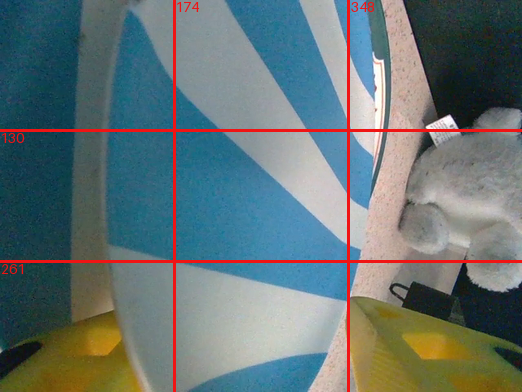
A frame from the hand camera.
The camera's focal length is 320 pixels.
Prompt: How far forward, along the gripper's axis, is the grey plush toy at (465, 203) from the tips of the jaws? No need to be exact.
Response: About 22 cm.

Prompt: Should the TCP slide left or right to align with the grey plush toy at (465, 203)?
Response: Right!

